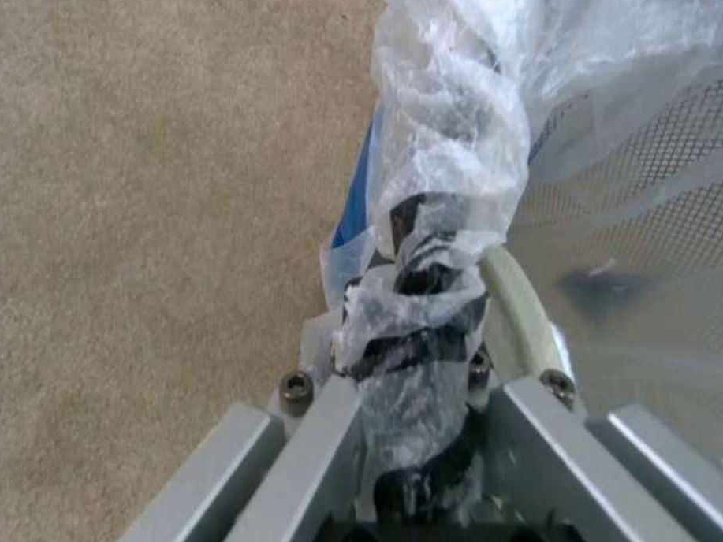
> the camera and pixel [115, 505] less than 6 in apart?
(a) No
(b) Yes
(a)
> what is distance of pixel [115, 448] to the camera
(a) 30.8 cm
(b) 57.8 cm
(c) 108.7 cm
(a)
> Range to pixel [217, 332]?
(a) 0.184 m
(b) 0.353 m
(b)
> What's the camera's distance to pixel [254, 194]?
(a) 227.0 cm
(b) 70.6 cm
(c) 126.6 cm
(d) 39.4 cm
(d)
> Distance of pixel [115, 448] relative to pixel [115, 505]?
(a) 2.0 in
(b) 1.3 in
(b)
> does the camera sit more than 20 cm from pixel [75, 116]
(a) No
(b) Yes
(b)
